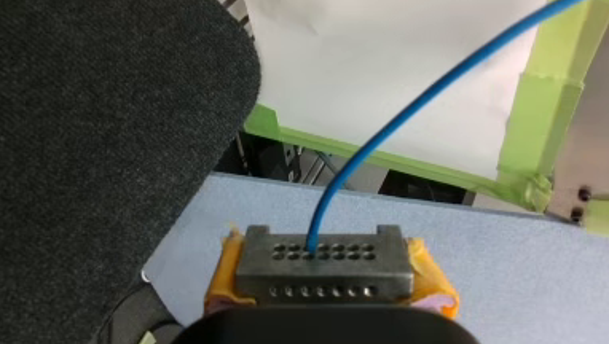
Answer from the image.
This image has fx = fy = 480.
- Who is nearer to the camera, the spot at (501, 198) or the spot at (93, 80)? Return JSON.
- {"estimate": "spot at (93, 80)"}
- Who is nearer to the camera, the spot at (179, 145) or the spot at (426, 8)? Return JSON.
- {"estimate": "spot at (426, 8)"}
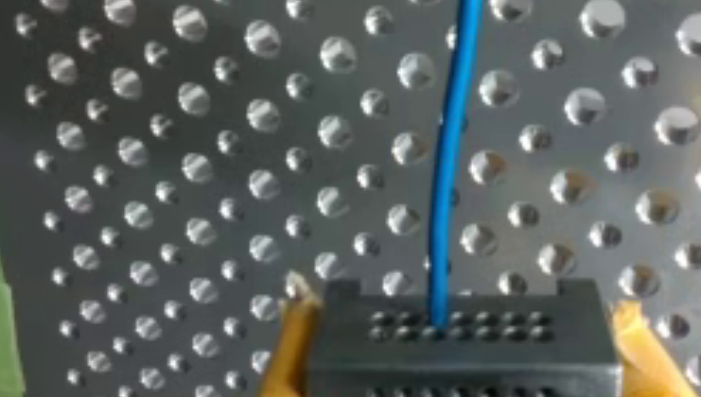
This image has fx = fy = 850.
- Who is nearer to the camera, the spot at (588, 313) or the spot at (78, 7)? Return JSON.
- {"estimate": "spot at (588, 313)"}
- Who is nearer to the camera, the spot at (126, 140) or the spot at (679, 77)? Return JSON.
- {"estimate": "spot at (679, 77)"}
